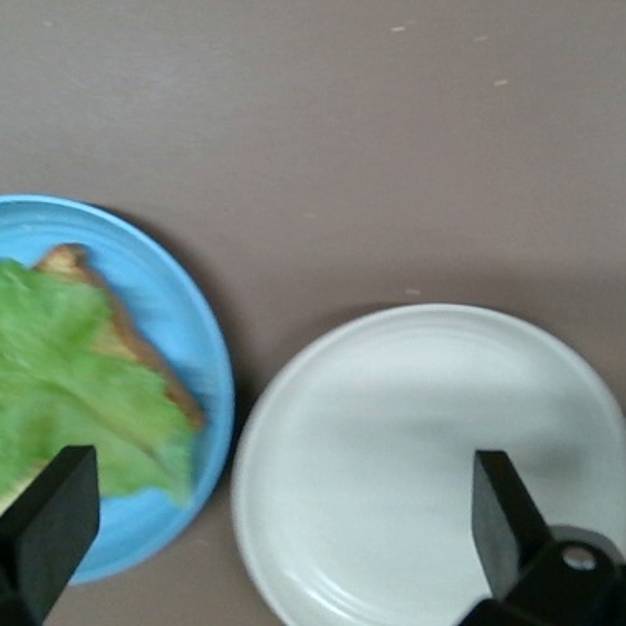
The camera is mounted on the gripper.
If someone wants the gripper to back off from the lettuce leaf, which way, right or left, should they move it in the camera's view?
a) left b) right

b) right

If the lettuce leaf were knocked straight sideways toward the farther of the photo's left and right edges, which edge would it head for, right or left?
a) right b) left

a) right

